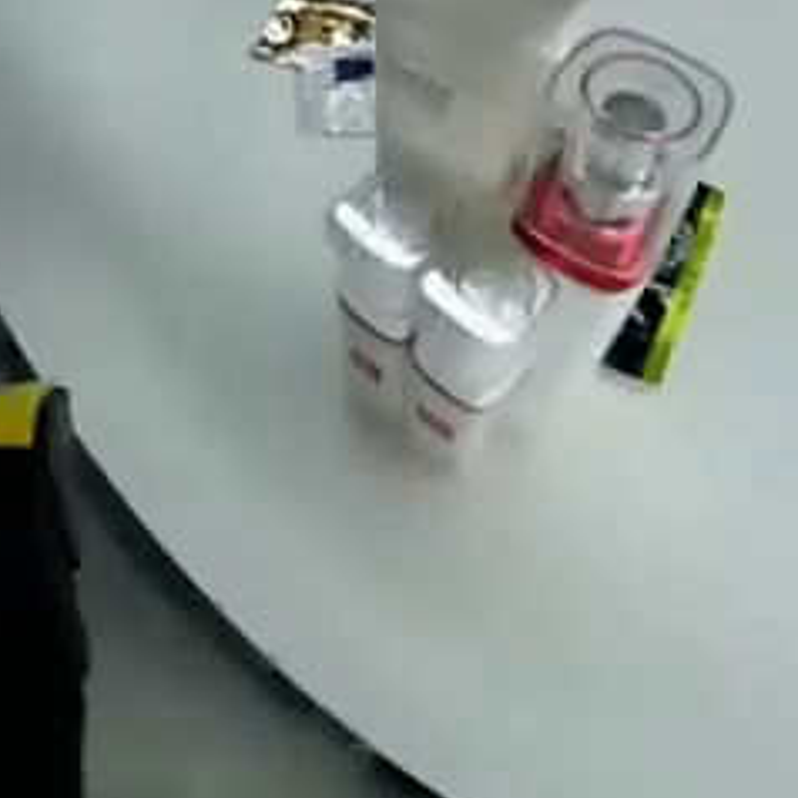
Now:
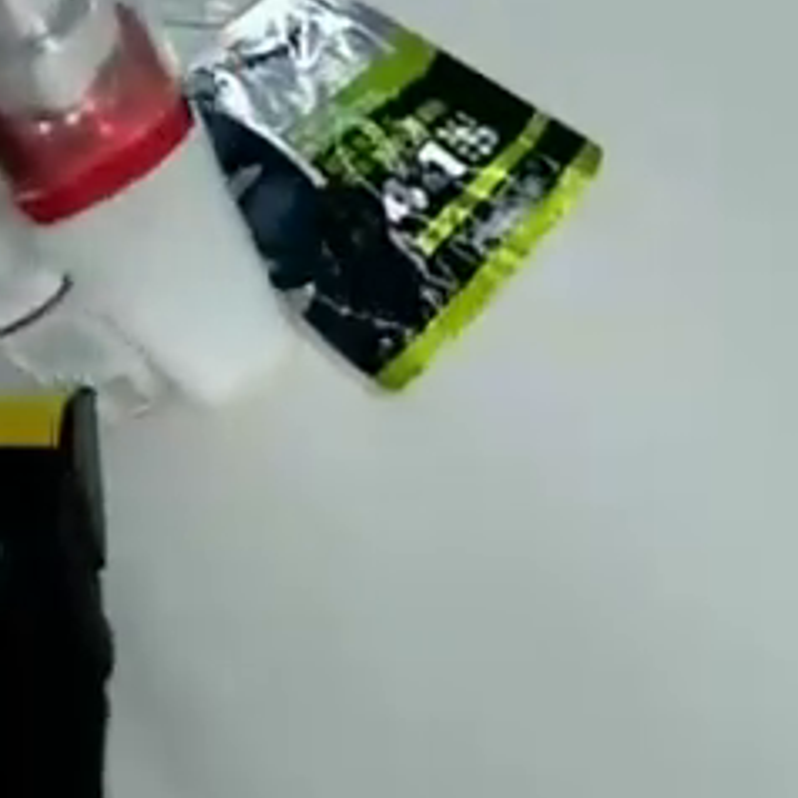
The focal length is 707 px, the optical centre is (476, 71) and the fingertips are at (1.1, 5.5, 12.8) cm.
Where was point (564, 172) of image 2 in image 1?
[701, 221]
